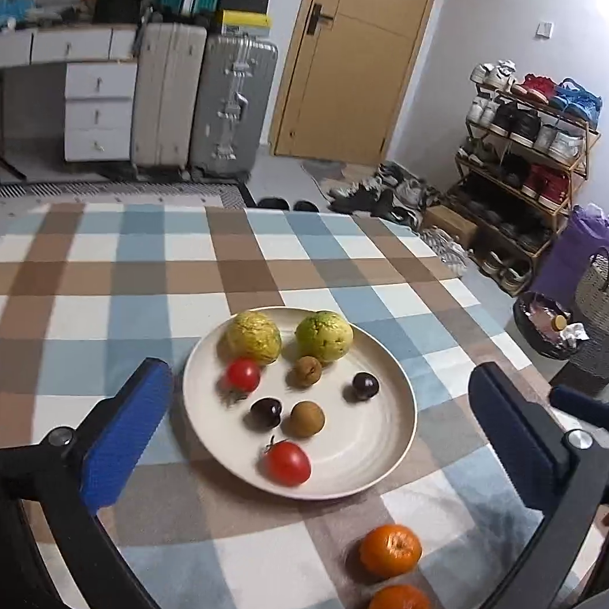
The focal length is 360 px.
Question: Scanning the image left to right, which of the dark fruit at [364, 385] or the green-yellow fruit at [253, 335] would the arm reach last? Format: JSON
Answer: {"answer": "the dark fruit"}

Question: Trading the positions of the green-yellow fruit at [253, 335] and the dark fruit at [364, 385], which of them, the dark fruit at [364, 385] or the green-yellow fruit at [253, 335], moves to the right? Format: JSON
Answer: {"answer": "the green-yellow fruit"}

